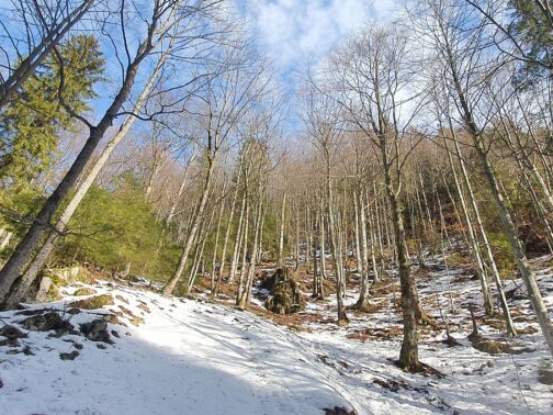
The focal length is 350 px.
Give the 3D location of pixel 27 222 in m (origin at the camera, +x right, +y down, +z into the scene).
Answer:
(-3.58, 0.23, 5.31)

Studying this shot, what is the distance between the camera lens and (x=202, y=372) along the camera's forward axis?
6355mm

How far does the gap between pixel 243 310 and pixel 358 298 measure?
8.11 metres

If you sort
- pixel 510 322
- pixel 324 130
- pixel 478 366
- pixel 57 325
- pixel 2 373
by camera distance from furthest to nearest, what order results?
1. pixel 324 130
2. pixel 510 322
3. pixel 478 366
4. pixel 57 325
5. pixel 2 373

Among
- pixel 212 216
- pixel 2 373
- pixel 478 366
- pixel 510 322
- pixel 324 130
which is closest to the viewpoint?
pixel 2 373

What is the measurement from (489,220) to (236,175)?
13478 mm

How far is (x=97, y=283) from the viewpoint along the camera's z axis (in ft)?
34.2

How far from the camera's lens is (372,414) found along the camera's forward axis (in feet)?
20.4

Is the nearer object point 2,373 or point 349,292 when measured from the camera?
point 2,373

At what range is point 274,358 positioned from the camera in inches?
304

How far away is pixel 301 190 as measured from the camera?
29167 mm

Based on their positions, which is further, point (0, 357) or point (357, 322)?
point (357, 322)

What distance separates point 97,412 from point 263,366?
350cm

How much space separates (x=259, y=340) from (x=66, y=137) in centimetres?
1354

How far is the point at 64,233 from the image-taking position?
556cm

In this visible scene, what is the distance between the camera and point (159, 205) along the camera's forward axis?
2758 cm

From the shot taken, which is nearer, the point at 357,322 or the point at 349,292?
the point at 357,322

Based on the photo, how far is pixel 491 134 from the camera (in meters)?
7.61

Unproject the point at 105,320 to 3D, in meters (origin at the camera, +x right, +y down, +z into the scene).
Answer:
(-3.28, 2.21, 7.02)

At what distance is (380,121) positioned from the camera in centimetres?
1020

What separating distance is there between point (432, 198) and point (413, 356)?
25162 mm

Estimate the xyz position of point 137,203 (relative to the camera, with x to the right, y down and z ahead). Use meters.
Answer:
(-6.19, -0.14, 16.34)

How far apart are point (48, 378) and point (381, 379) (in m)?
6.57
